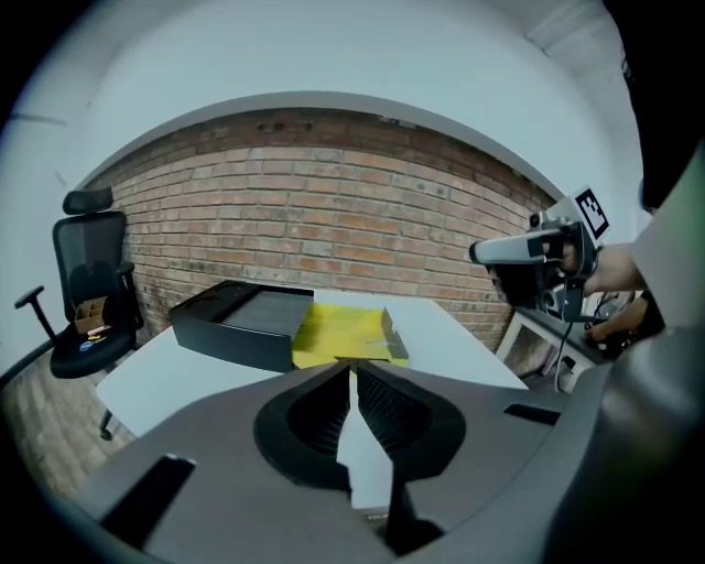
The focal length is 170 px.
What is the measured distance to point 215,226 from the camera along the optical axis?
55.1cm

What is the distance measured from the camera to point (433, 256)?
0.64 meters

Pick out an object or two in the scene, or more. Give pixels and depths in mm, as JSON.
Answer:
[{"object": "black box", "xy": [248, 321], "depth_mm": 272}]

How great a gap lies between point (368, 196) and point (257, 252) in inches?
18.66

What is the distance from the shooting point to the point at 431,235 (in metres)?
0.61

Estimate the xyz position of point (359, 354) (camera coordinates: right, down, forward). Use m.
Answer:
(0.013, 0.147, 0.319)

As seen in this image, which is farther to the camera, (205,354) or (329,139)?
(329,139)

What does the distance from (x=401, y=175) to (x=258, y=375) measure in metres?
0.71

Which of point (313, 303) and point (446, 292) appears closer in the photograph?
point (313, 303)

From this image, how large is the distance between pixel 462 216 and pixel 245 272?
92.6 centimetres

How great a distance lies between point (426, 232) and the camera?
60.7 cm

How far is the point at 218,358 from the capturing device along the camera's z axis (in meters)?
0.24

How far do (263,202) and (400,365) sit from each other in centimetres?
66.6

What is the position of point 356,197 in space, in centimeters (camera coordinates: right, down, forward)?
(1.2, -30.3, 56.1)

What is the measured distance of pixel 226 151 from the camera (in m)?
0.47

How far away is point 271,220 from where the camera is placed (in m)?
0.57

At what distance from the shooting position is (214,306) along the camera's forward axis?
0.27 m

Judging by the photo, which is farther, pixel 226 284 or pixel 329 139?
pixel 329 139
